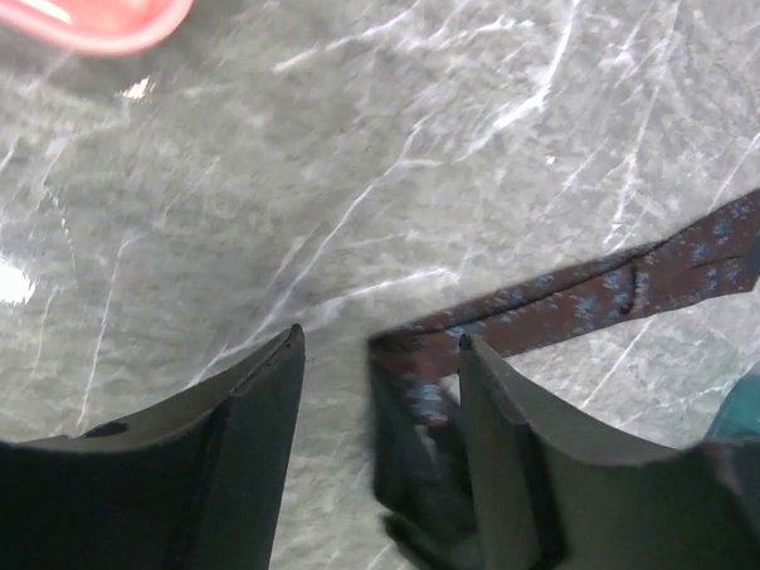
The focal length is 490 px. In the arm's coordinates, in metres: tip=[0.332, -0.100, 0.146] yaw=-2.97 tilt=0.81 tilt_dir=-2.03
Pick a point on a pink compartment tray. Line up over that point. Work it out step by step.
Pink compartment tray: at (110, 16)
Spot straight below the gripper: (256, 260)
Error right in the image ≈ -0.056 m
Error up in the image ≈ 0.109 m
Image right, in the arm's axes = (cos(yaw), sin(yaw)) = (cos(-2.97), sin(-2.97)) = (-0.985, -0.171)
Image up, in the arm's axes = (-sin(yaw), cos(yaw)) = (0.171, -0.985)
Move = error right × image right + error up × image up = -0.056 × (-0.985, -0.171) + 0.109 × (0.171, -0.985) = (0.074, -0.098) m
New position = tip + move = (0.332, -0.100) + (0.074, -0.098) = (0.406, -0.198) m
Length of the move = √(0.074² + (-0.098)²) = 0.123 m
Already lined up (within 0.02 m)? 0.123 ≥ 0.02, so no
